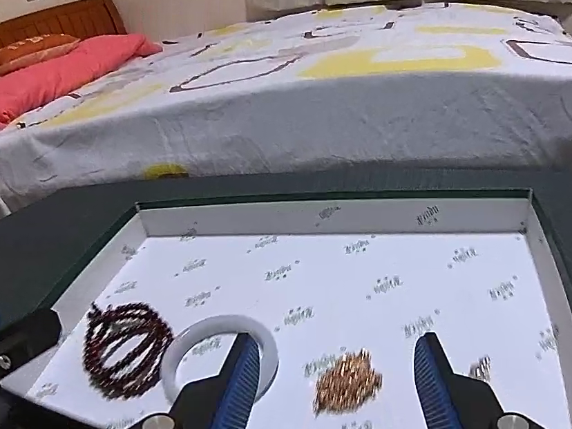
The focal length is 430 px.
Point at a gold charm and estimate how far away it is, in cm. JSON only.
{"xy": [351, 380], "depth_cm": 20.7}
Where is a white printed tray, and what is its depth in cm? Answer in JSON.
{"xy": [336, 275], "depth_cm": 28.6}
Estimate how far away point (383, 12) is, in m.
1.448
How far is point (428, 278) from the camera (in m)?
0.269
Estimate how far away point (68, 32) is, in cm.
159.0
